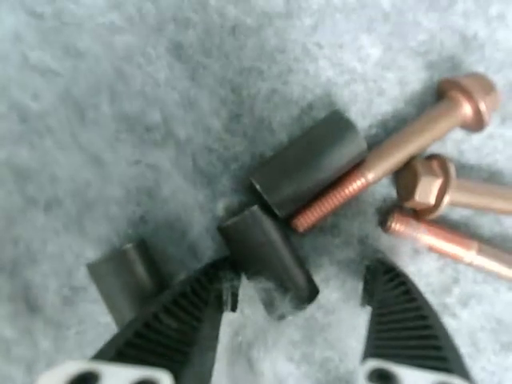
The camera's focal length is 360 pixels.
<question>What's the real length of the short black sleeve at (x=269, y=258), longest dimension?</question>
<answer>3.7 centimetres</answer>
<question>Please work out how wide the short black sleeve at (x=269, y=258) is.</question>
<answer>1.7 centimetres</answer>
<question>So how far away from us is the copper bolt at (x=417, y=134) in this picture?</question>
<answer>12.0 centimetres</answer>
